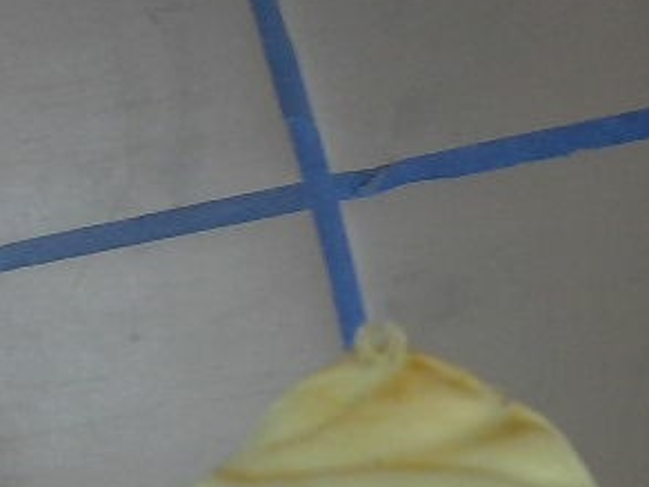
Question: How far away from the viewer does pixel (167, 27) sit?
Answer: 0.336 m

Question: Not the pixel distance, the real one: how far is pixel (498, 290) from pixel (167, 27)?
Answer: 0.143 m

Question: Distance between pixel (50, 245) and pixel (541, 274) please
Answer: 0.174 m

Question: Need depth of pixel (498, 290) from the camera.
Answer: 0.362 m

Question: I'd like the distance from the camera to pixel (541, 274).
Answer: 0.359 m

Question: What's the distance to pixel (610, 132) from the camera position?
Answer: 0.338 m

